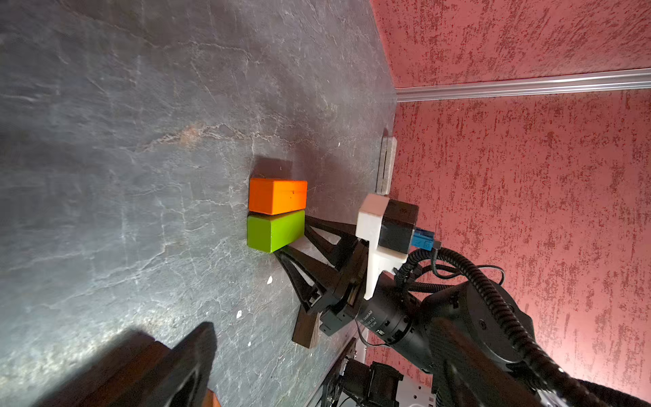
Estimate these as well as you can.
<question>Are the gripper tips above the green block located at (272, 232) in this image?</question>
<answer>no</answer>
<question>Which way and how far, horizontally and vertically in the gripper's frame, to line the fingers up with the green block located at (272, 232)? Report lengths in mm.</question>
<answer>left by 47, down by 30</answer>
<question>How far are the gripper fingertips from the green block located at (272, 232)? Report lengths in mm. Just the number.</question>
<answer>126</answer>
